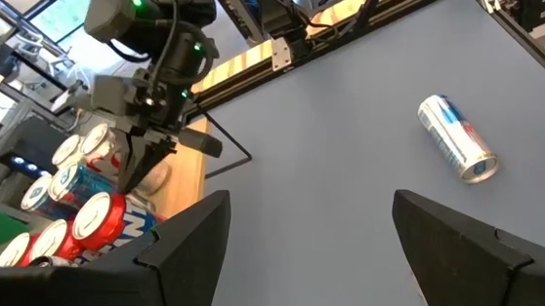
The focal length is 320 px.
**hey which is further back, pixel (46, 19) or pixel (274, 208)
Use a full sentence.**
As for pixel (46, 19) and pixel (274, 208), the farther away is pixel (46, 19).

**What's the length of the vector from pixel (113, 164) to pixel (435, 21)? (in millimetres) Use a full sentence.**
The real-world distance between pixel (113, 164) and pixel (435, 21) is approximately 657 mm.

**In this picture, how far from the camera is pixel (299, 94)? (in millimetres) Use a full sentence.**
The distance between the lens and pixel (299, 94) is 731 mm.

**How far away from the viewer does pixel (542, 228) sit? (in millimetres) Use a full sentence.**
As far as I can tell, pixel (542, 228) is 358 mm from the camera.

